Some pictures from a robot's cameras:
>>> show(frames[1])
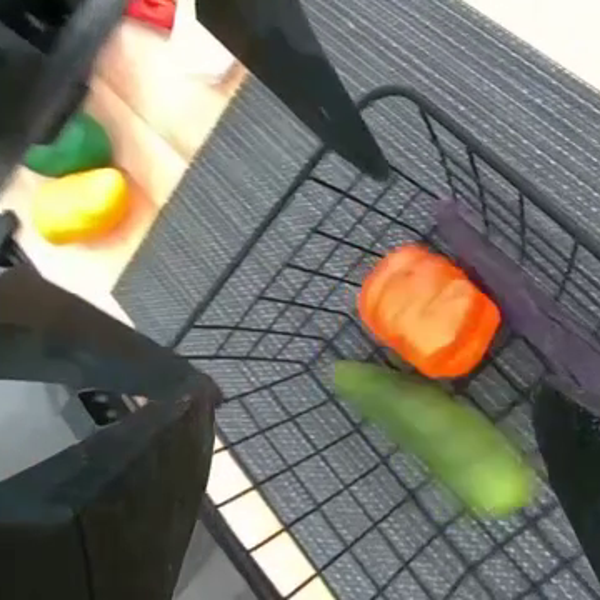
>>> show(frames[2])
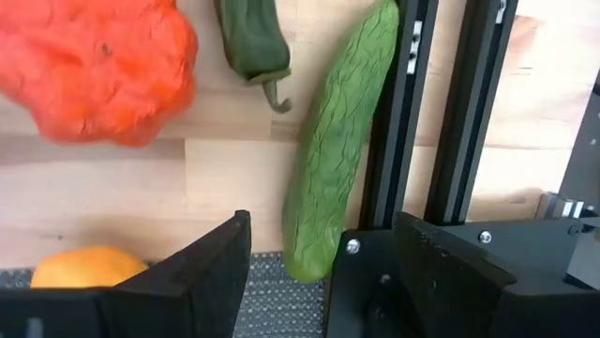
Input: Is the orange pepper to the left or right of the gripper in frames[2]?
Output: left
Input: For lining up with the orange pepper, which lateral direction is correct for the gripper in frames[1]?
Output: right
